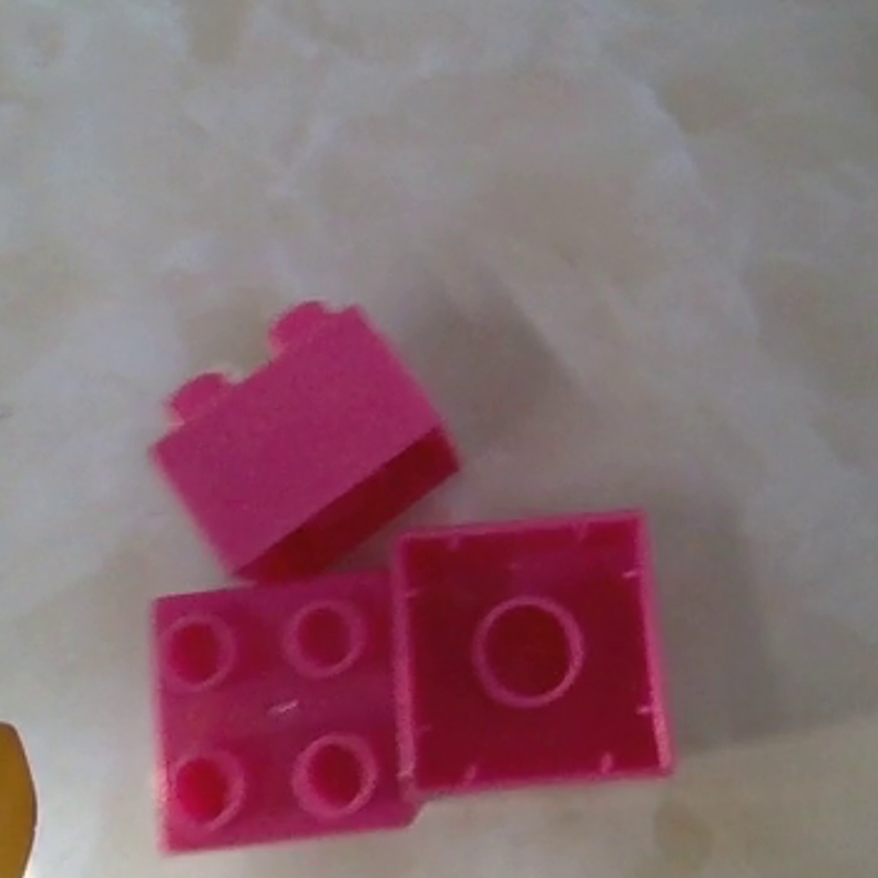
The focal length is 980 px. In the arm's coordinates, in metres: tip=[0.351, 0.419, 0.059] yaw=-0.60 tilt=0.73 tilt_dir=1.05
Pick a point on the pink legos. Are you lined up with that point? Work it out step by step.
Pink legos: pixel (312, 692)
Spot straight below the gripper: (504, 755)
Gap right in the image ~ -0.024 m
Gap up in the image ~ 0.007 m
Image right, in the arm's axes = (cos(yaw), sin(yaw)) = (cos(-0.60), sin(-0.60)) = (0.825, -0.565)
Image up, in the arm's axes = (-sin(yaw), cos(yaw)) = (0.565, 0.825)
Move = gap right * image right + gap up * image up = -0.024 * (0.825, -0.565) + 0.007 * (0.565, 0.825) = (-0.016, 0.019) m
Target = tip + move = (0.351, 0.419) + (-0.016, 0.019) = (0.335, 0.438) m
Distance to move = sqrt((-0.016)**2 + 0.019**2) = 0.025 m
Lined up (within 0.02 m)? 0.025 >= 0.02, so no
